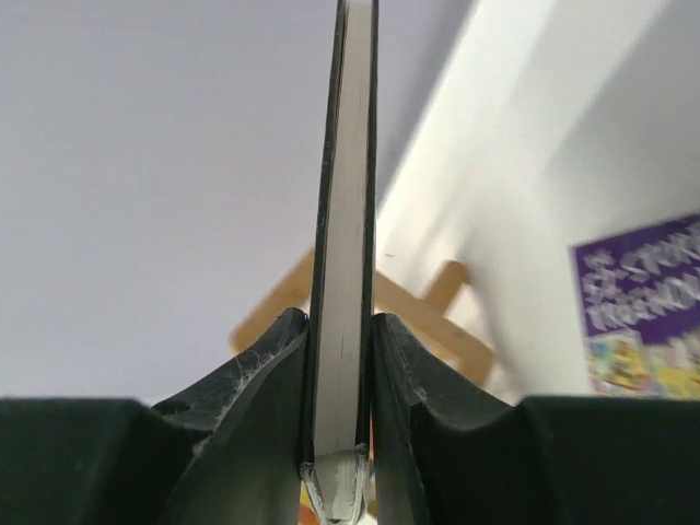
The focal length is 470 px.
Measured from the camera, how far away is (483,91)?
18.19 inches

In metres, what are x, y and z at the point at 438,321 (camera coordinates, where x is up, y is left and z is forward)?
(-0.055, -0.083, 0.446)

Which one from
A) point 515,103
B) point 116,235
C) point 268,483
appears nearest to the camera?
point 268,483

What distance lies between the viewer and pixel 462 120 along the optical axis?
1.638 feet

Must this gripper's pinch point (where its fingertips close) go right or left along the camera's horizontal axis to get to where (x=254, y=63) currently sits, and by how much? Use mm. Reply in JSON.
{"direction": "left", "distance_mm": 97}

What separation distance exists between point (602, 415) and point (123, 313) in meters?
0.85

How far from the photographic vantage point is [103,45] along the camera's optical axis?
437mm

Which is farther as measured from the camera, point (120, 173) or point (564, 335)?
point (120, 173)

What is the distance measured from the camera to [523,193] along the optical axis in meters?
0.41

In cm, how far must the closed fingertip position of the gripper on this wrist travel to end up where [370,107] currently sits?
6.5

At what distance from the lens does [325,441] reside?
108 mm

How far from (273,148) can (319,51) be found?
13.5cm

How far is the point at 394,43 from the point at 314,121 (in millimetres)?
127

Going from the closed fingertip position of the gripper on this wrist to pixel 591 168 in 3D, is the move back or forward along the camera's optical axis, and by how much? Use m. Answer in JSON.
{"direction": "forward", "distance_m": 0.192}

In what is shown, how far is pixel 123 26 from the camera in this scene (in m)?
0.43

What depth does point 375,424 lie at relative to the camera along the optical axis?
0.12 metres

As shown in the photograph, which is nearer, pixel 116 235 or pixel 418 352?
pixel 418 352

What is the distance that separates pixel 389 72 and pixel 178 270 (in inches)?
17.07

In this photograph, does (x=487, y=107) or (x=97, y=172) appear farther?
(x=97, y=172)

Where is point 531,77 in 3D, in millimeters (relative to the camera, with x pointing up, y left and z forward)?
(157, -154, 398)

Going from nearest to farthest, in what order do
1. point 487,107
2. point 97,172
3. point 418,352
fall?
point 418,352 → point 487,107 → point 97,172

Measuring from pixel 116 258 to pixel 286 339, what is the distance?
0.65m

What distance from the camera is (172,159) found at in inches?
21.97

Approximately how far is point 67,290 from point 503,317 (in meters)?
0.63

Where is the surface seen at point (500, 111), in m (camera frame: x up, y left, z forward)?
(0.141, -0.140, 0.438)

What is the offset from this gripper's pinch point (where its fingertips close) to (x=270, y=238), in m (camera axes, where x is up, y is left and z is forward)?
(0.053, 0.118, 0.572)

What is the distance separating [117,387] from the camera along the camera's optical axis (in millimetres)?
996
